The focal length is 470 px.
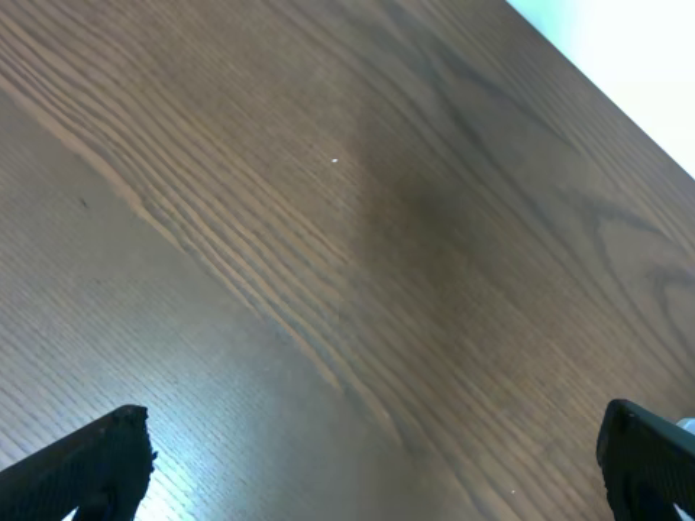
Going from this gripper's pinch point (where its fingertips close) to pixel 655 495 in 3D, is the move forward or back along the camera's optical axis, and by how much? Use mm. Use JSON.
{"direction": "back", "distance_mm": 17}

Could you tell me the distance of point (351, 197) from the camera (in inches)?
14.78

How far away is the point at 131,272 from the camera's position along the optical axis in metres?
0.340

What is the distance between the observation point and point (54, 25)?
0.359 m

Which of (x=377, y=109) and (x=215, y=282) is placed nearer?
(x=215, y=282)

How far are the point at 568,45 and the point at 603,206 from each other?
0.492ft

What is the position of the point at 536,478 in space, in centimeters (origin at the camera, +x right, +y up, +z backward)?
(15.0, -17.3, -36.5)

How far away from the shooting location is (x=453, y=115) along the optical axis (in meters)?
0.401

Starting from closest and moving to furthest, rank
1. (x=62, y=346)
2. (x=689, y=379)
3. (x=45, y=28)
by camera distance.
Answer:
(x=62, y=346), (x=45, y=28), (x=689, y=379)

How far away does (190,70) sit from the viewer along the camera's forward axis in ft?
1.216

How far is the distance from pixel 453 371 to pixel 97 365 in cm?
25.9

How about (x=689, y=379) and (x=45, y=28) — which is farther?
(x=689, y=379)

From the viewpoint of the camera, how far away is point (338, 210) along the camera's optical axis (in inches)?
14.66

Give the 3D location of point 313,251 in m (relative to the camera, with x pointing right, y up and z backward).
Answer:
(-0.026, 0.007, -0.364)

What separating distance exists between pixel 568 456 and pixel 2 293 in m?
0.438

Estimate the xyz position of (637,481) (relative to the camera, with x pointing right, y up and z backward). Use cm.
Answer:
(5.2, -4.0, -8.2)

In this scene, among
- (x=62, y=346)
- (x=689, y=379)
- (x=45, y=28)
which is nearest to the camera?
(x=62, y=346)

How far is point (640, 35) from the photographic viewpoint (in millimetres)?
357

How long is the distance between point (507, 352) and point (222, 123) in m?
0.290

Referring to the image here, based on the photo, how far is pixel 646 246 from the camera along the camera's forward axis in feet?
1.355

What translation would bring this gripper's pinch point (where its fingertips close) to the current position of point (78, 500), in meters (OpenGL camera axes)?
(-0.046, -0.004, 0.019)

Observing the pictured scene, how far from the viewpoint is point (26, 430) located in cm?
31.4

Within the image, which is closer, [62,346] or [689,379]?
[62,346]

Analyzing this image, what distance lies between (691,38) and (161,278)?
425mm

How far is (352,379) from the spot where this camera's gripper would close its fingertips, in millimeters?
264

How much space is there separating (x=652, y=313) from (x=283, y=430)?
1.087 ft

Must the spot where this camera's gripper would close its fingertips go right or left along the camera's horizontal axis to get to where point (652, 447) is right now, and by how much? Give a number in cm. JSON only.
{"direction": "right", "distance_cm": 4.9}
